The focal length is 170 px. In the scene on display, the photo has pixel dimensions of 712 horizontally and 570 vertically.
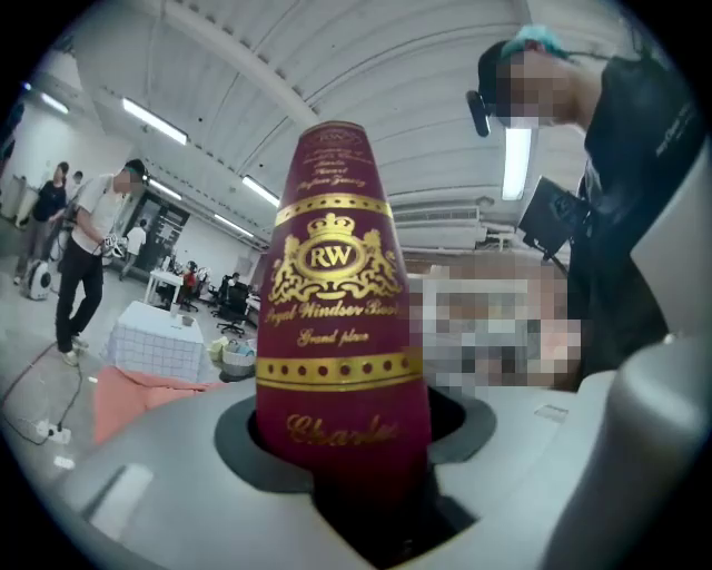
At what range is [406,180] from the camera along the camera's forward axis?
1.864m

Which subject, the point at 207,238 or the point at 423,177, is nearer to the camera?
the point at 423,177

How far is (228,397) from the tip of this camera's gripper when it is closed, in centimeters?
53.0

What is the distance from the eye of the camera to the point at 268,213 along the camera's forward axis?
3.605 metres

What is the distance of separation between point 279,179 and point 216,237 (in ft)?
12.312

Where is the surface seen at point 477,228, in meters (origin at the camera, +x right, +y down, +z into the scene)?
(1.534, -0.685, 1.787)

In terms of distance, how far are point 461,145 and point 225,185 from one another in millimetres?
4121

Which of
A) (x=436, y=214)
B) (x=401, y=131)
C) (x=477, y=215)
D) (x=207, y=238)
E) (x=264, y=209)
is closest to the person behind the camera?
(x=401, y=131)

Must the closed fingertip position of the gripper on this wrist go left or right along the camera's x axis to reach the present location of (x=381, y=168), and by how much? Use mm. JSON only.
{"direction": "right", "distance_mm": 303}

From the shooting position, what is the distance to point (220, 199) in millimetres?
3348

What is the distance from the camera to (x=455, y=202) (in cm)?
180.3

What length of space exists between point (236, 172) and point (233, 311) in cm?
294.4

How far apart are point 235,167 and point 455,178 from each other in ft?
11.029

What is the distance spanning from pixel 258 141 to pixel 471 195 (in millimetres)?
2804

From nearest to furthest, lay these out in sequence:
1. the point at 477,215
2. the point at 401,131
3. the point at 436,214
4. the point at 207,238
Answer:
the point at 401,131
the point at 477,215
the point at 436,214
the point at 207,238

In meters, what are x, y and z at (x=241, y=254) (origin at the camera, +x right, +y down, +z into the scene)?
(-3.796, -0.971, 4.982)

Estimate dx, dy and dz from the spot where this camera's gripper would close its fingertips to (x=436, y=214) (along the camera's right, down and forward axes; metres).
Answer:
(1.030, -0.937, 1.833)

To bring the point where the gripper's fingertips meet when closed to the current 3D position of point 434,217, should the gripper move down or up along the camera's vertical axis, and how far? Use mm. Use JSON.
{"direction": "up", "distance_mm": 898}

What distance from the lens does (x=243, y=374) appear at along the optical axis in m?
1.553

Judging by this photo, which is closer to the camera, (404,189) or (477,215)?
(477,215)

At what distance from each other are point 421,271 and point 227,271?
18.529 ft

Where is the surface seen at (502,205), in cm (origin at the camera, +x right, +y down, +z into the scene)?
(178.8, -95.1, 155.5)

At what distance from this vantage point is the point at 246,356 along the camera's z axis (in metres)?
1.578

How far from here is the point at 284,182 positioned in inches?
95.98

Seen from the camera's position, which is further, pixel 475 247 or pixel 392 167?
pixel 475 247

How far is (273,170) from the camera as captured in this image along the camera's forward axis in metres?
2.205

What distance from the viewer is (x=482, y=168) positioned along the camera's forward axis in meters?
1.300
